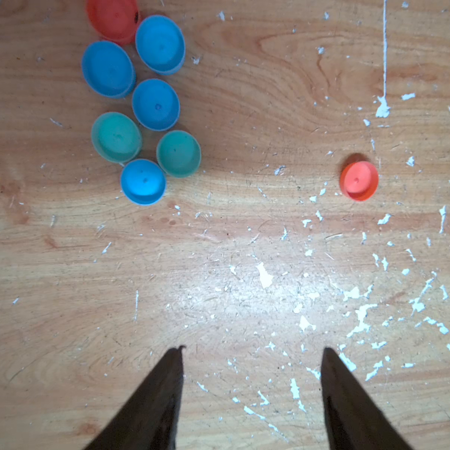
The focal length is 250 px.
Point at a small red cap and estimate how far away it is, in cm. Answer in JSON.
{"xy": [113, 16], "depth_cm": 13.8}
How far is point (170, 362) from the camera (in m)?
0.09
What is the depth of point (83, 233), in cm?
16.2
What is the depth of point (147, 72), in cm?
14.9
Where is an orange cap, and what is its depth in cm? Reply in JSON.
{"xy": [358, 177], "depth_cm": 18.2}
